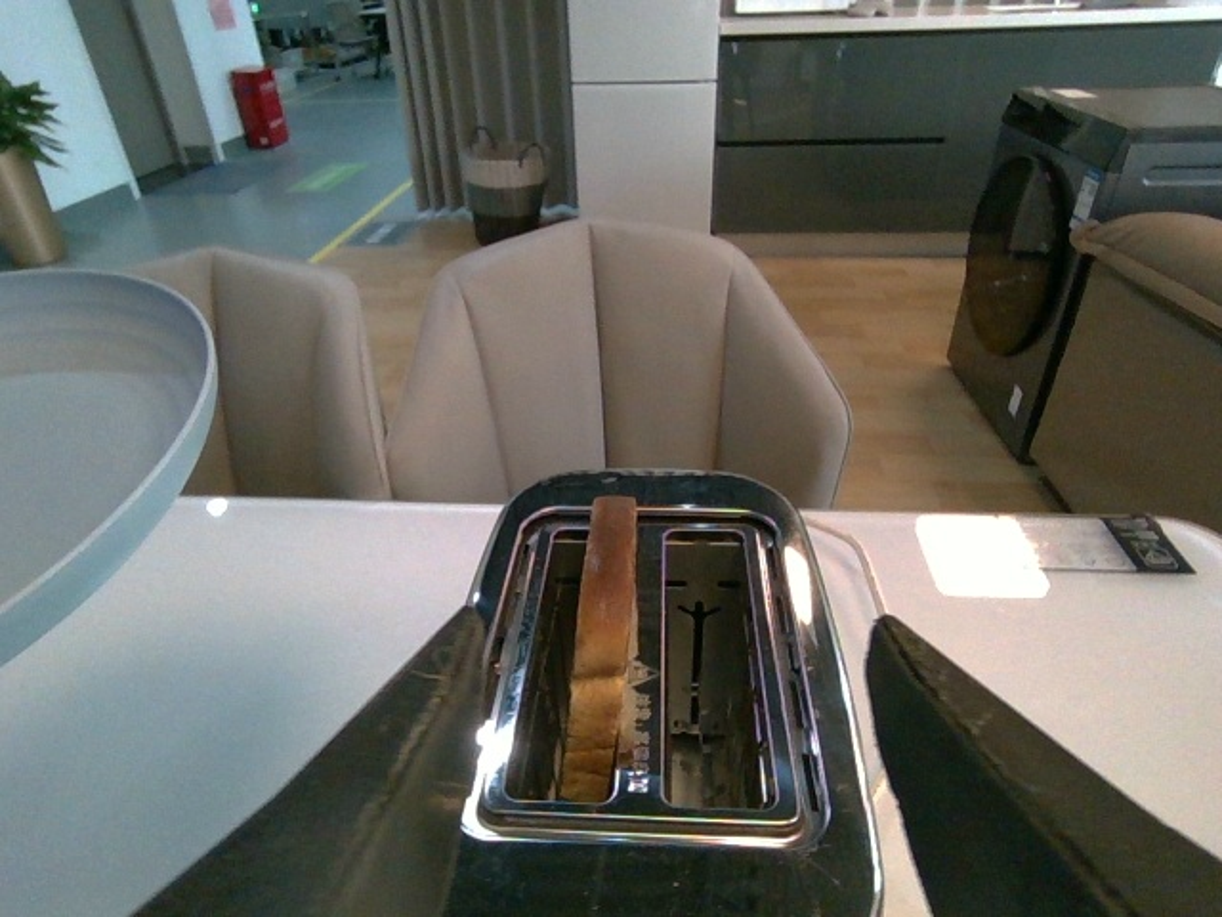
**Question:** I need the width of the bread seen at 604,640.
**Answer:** Edge to edge, the bread seen at 604,640 spans 0.019m.

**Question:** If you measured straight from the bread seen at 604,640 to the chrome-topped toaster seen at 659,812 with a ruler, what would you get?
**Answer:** Going straight from the bread seen at 604,640 to the chrome-topped toaster seen at 659,812 covers 0.058m.

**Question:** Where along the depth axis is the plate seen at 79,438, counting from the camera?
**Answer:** Seen from the camera, the plate seen at 79,438 lies at a depth of 0.251m.

